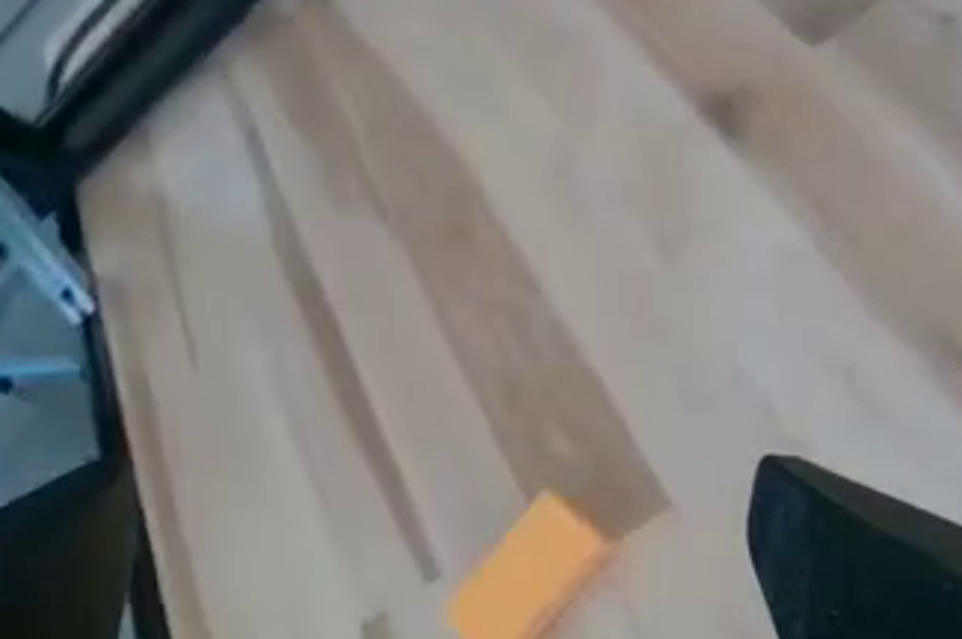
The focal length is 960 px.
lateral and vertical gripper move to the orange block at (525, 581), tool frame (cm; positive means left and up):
-5, -14
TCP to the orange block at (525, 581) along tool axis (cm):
18
